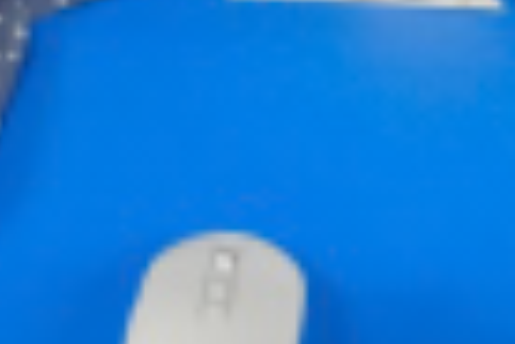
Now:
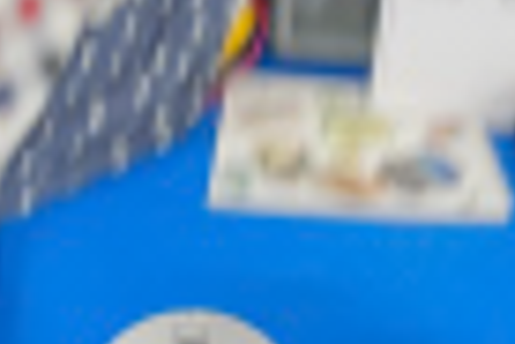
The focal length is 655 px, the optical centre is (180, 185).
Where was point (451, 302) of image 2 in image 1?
[456, 62]
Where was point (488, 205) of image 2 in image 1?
[481, 3]
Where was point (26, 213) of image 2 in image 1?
[62, 3]
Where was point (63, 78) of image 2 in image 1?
out of view
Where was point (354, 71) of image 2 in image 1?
out of view
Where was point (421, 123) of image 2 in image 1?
out of view
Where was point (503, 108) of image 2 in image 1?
out of view
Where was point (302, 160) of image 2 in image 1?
out of view
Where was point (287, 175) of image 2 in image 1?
out of view
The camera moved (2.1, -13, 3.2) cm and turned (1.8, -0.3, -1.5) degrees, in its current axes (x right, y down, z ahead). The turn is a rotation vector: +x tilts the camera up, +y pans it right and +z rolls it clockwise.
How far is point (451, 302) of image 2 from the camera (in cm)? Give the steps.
In image 1: (456, 62)
Lens distortion: too large to triangulate
Depth by eye ≈ 35.5 cm
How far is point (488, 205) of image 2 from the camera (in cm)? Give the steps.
In image 1: (481, 3)
Lens distortion: too large to triangulate
Depth by eye ≈ 41.3 cm
